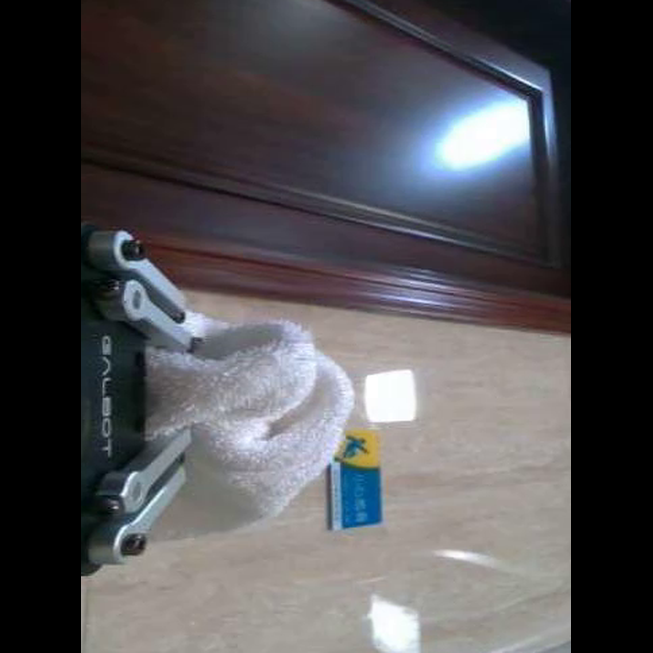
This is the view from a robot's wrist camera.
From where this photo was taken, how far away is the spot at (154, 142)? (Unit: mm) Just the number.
623
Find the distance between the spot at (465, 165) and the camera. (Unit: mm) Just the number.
913
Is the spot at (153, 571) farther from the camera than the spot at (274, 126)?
no
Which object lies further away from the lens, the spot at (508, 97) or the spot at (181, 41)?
spot at (508, 97)
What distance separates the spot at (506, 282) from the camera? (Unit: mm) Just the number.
907
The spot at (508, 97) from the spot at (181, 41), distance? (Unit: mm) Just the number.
596
